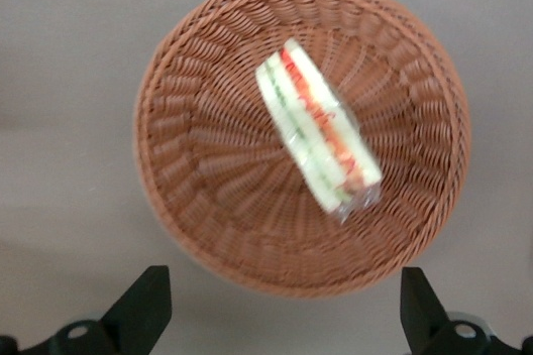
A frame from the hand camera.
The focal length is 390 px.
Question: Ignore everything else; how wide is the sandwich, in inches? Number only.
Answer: 2.1

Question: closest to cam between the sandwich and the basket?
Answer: sandwich

